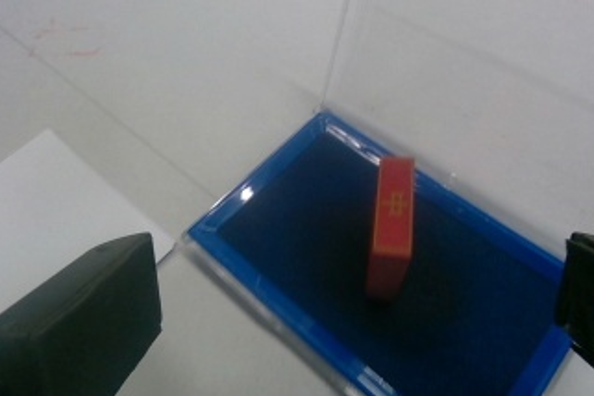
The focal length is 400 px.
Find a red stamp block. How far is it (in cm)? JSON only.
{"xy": [391, 226], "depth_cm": 10.9}
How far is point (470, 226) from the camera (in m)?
0.154
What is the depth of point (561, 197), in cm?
17.6
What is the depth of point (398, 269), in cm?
11.3
